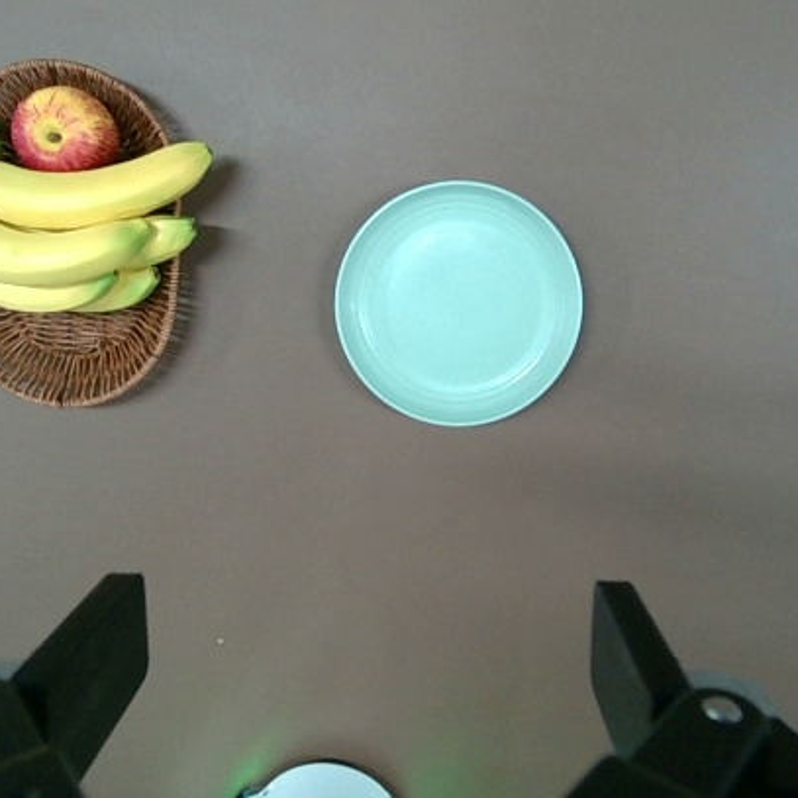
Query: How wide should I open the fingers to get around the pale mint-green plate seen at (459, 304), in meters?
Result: 0.200 meters wide.
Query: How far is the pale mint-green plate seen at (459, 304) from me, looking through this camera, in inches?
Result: 24.9 inches or so.
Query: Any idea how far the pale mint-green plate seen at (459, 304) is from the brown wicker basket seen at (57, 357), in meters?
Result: Around 0.349 meters.
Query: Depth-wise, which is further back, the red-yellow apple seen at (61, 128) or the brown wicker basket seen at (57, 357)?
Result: The brown wicker basket sits farther back.
